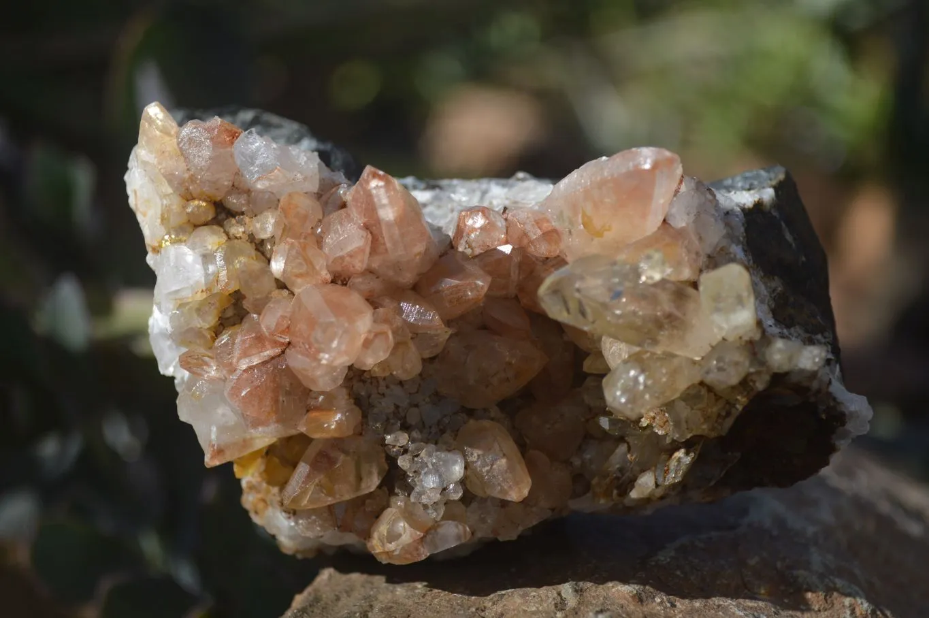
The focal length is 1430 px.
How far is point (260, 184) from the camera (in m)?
0.210
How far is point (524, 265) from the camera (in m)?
0.214
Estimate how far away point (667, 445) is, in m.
0.212
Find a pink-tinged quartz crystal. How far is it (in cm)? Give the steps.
Position in the image: (460, 338)
Endpoints: (153, 310), (861, 405)
Size in the image = √((861 − 153)² + (405 − 310)²) = 714 px
True size ≈ 10.5 cm
Depth = focal length × true size / size in the image = 1430 × 10.5 / 714 = 21.0 cm
